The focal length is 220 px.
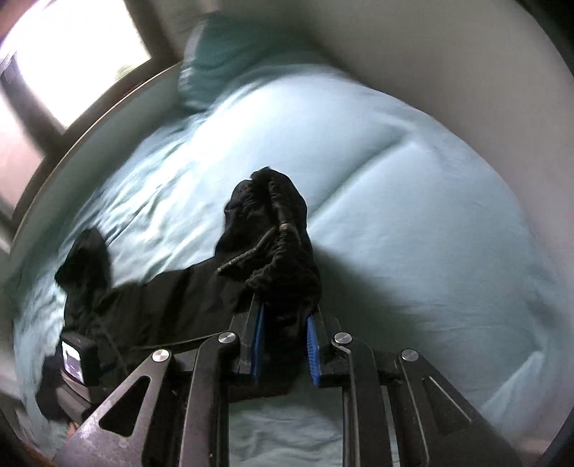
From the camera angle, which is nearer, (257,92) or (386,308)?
(386,308)

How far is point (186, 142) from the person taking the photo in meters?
0.519

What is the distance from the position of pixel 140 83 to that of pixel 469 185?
3.056 ft

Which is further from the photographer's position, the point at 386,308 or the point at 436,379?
the point at 386,308

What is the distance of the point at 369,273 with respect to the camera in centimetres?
20.6

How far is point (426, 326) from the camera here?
0.172 m

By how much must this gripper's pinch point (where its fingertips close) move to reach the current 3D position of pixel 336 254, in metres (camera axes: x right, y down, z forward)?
(0.050, -0.020, 0.097)

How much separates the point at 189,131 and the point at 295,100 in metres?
0.393

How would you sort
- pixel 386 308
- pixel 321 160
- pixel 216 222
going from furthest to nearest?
pixel 216 222 → pixel 321 160 → pixel 386 308

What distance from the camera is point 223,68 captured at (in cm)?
42.8

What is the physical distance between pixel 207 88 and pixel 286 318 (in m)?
0.638

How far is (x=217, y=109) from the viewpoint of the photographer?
0.450 m

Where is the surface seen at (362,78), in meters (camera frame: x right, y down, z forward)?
(0.160, -0.339, 0.360)

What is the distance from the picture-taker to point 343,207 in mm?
230

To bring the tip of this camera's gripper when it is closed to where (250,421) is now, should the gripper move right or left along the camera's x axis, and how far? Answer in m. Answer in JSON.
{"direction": "left", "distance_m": 0.052}

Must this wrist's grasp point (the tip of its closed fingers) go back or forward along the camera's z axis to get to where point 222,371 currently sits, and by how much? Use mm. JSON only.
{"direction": "back", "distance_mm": 69}

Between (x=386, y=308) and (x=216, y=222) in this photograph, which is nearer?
(x=386, y=308)

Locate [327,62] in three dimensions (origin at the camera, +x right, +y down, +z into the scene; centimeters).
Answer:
(9.3, -41.4, 39.4)

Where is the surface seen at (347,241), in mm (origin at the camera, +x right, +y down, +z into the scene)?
(61, 3, 223)

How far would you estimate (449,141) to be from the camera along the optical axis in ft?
0.649

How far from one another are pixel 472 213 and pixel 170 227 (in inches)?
19.43

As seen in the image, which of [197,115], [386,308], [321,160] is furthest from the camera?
[197,115]

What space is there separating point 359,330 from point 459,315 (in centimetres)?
10.7

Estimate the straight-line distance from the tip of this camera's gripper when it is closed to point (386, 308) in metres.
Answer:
0.118

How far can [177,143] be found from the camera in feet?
1.777

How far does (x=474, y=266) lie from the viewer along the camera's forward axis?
0.158m

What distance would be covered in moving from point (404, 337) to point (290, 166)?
0.238m
